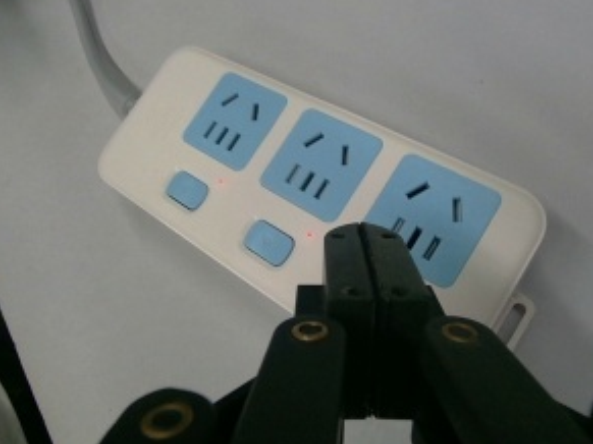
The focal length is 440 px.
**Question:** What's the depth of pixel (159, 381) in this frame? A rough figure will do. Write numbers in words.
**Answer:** eighteen centimetres

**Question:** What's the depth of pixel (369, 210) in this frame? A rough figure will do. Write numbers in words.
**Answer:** fourteen centimetres

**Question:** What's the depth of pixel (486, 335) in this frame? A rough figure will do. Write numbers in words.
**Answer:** seven centimetres

